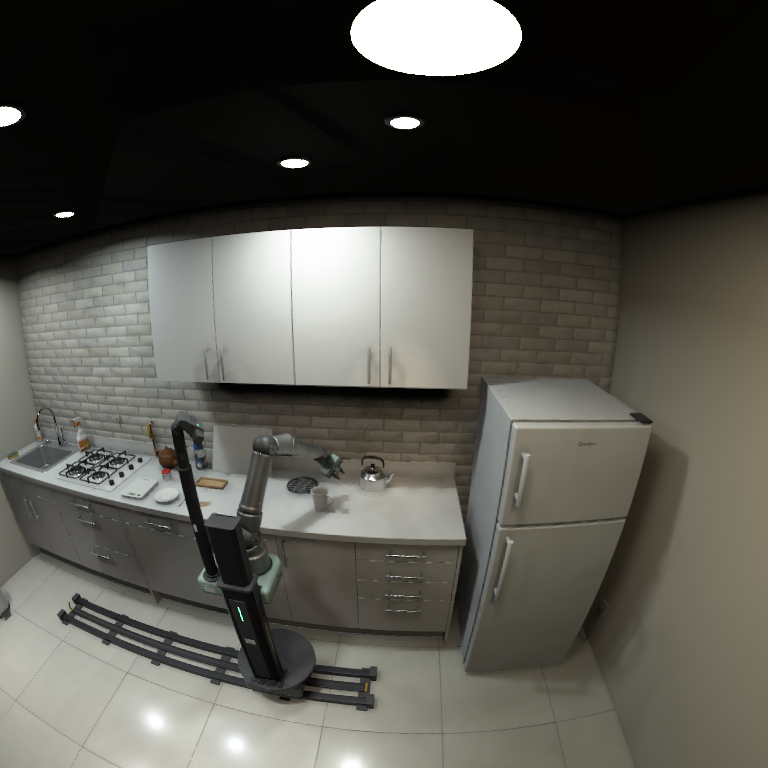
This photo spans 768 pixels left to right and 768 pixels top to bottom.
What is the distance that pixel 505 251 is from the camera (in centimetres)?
186.7

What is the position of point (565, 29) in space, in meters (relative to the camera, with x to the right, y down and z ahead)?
(0.296, -0.579, 0.390)

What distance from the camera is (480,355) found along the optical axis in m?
2.02

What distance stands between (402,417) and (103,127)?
1911 mm

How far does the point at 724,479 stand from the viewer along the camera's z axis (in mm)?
1017

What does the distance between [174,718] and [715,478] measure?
2.76 metres

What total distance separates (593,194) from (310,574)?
2.34 m

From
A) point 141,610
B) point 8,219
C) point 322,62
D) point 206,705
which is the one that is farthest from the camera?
point 141,610

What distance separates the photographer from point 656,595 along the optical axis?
4.263 feet

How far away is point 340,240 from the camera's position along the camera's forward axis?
5.225 feet

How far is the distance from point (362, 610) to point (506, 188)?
7.546 feet

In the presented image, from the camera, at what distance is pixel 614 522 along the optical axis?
1379 mm

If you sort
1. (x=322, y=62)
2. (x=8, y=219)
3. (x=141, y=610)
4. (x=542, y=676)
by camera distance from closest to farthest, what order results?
(x=322, y=62), (x=8, y=219), (x=542, y=676), (x=141, y=610)

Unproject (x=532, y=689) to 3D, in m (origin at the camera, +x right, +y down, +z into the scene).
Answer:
(0.822, 1.692, 1.559)

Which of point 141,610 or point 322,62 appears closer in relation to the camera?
point 322,62

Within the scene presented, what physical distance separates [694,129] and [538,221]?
1.24 metres

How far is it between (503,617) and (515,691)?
1.944 feet

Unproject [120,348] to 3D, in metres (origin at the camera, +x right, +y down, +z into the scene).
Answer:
(-1.752, -0.236, 2.152)

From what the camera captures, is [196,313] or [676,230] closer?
[676,230]

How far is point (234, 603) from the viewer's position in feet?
4.12

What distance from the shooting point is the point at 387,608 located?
6.123ft

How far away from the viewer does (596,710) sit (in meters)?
1.33

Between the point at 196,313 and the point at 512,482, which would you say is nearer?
the point at 512,482
